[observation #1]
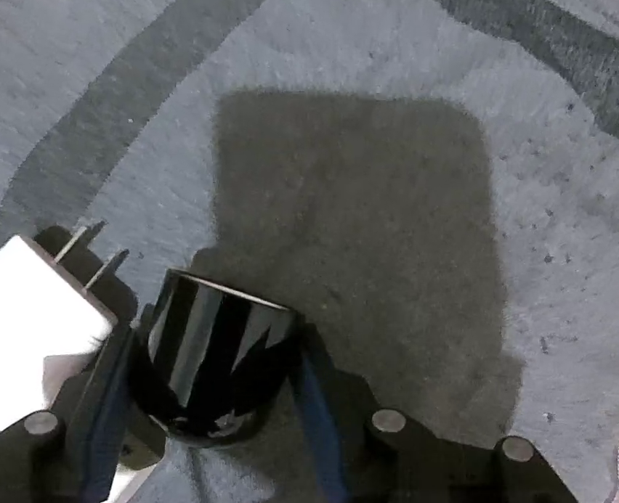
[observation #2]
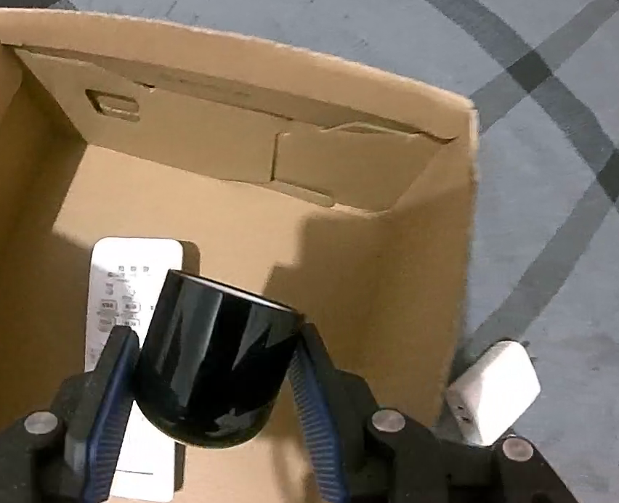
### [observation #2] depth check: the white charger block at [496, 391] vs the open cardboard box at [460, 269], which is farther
white charger block

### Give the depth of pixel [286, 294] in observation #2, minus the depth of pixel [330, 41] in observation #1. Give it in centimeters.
8.7

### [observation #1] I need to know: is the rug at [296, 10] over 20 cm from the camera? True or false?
False

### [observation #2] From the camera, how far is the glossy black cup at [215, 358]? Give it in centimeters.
10.4

